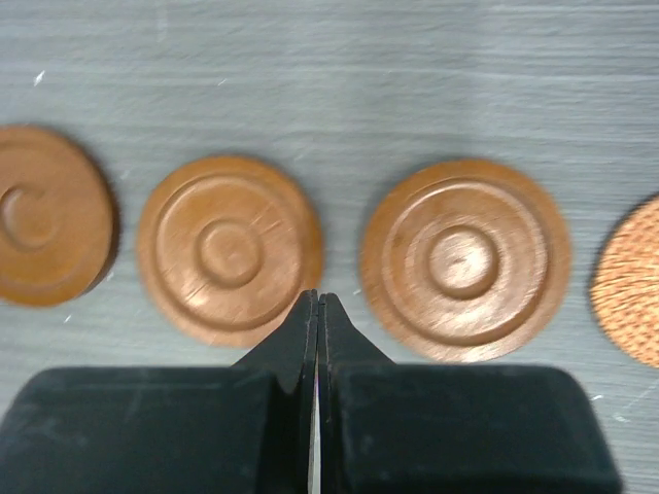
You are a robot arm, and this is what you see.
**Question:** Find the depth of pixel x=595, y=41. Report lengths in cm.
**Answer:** 20.0 centimetres.

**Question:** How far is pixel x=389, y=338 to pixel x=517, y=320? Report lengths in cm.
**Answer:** 6.9 centimetres.

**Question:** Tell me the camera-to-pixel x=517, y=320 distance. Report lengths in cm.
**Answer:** 21.5 centimetres.

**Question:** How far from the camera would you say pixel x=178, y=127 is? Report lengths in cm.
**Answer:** 23.0 centimetres.

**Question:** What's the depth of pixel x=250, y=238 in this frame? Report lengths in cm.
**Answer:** 22.7 centimetres.

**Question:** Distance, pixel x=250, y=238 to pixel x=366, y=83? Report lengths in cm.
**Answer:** 10.5 centimetres.

